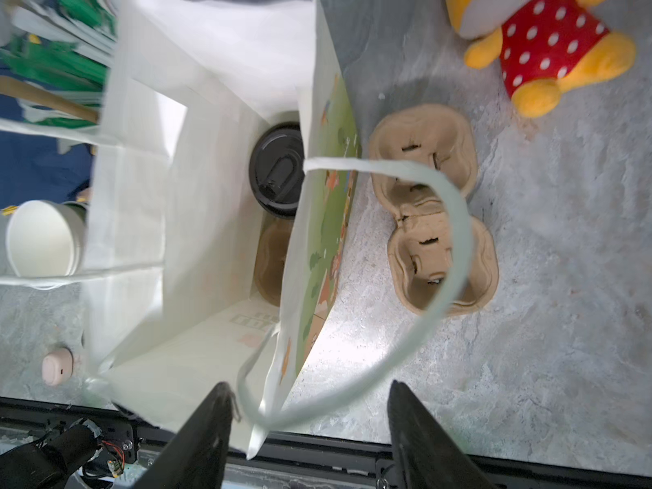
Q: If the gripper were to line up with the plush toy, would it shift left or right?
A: right
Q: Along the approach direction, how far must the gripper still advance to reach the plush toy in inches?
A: ~10.1 in
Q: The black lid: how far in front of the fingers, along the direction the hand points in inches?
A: ~8.0 in
